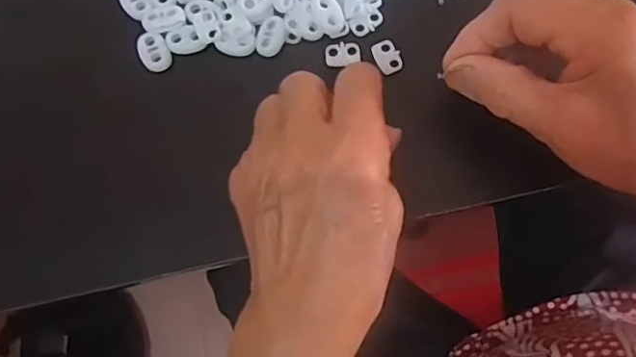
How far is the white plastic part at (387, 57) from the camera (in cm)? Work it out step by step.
Edges: (380, 41), (394, 73)
Actual span ≈ 1.9 cm
Span in pixels = √((394 − 380)² + (73 − 41)²) = 35 px
Focal length ≈ 560 px
Depth = focal length × actual span / span in pixels = 560 × 1.9 / 35 = 30.4 cm
